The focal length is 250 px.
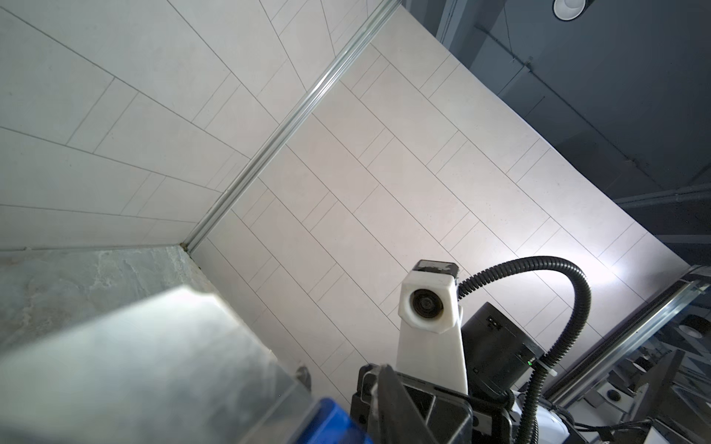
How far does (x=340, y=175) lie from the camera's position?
0.754 m

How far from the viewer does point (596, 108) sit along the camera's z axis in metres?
1.793

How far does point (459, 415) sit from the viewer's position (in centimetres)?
14.2

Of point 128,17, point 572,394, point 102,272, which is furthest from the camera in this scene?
point 572,394

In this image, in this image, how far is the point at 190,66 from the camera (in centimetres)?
43.9

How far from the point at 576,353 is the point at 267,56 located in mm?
1001

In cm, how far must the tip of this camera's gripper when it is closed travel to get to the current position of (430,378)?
11.4

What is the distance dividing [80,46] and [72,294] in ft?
1.221

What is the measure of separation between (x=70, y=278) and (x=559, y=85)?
2.818m

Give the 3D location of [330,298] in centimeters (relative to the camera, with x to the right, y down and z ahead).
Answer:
(-4.3, 18.0, 76.4)

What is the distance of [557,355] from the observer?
20.8cm

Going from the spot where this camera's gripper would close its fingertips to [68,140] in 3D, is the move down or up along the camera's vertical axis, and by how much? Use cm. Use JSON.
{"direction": "up", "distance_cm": 19.3}

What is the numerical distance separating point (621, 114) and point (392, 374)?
262.2 centimetres

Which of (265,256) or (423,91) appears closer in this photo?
(423,91)

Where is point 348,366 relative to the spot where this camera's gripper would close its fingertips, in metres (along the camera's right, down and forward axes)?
(0.014, 0.318, 0.657)

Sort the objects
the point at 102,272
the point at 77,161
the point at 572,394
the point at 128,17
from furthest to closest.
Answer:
the point at 572,394, the point at 102,272, the point at 77,161, the point at 128,17

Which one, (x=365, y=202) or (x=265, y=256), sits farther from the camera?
(x=265, y=256)

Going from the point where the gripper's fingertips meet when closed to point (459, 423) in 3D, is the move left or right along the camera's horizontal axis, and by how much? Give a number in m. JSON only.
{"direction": "right", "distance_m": 0.066}

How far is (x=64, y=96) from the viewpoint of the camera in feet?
1.137

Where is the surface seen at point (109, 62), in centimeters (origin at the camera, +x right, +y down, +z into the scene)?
(-33.8, -23.7, 35.6)

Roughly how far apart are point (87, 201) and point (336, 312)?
0.620 m

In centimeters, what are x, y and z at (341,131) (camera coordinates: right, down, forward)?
(-1.0, -29.8, 74.7)

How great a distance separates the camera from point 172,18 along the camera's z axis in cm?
37.0

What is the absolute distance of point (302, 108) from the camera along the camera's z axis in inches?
29.06

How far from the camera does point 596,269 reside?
62.1cm

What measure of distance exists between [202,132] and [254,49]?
0.203m
